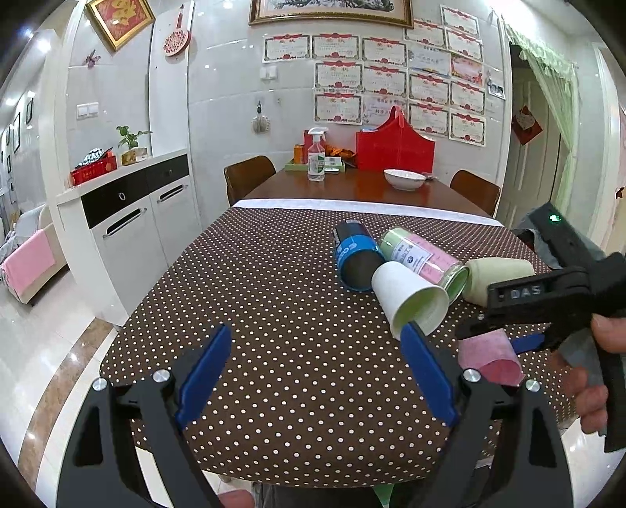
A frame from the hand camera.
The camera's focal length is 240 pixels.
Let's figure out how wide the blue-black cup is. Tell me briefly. Just about 62 millimetres.
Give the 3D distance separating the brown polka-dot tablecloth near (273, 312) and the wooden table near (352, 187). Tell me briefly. About 649 millimetres, straight-line.
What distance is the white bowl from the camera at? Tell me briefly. 800 millimetres or so.
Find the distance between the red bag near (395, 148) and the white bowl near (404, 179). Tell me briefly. They're about 410 millimetres apart.
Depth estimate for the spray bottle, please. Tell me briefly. Maybe 867 millimetres.
